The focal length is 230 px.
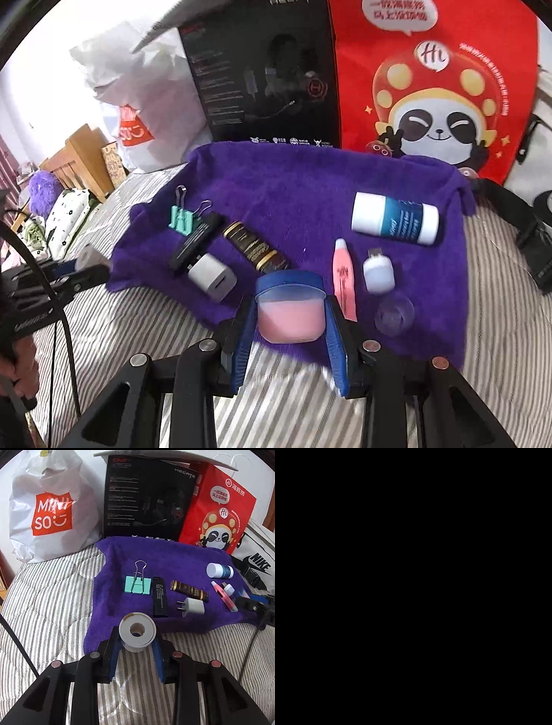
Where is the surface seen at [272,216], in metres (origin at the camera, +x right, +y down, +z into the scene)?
(-0.004, -0.008, 0.242)

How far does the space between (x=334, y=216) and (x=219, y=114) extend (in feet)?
0.78

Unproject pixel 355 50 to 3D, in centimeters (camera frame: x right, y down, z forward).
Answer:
(7.6, -17.9, 17.9)

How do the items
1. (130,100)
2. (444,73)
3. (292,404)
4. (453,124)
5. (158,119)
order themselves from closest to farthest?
(292,404) → (444,73) → (453,124) → (130,100) → (158,119)

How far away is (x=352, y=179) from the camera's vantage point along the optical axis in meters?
0.24

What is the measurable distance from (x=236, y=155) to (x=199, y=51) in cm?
16.7

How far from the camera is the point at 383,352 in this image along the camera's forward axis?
0.217ft

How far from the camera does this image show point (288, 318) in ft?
0.34

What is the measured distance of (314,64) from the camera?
220 millimetres

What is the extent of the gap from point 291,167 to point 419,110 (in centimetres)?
16.3

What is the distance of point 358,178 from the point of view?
9.42 inches

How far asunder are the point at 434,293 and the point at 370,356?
12.4 centimetres

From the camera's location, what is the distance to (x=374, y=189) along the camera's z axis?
231 millimetres

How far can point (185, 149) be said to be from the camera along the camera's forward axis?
0.37 metres

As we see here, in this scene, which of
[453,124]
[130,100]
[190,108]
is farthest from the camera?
[190,108]

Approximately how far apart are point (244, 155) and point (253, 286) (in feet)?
0.59

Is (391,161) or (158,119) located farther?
(158,119)

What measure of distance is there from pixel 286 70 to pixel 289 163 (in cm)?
11.9

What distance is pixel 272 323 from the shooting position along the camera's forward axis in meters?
0.10

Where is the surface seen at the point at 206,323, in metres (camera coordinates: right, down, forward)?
(-0.054, 0.075, 0.161)

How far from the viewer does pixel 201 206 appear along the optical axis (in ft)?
0.92

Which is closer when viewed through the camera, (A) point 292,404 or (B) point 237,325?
(B) point 237,325

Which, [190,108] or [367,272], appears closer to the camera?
[367,272]
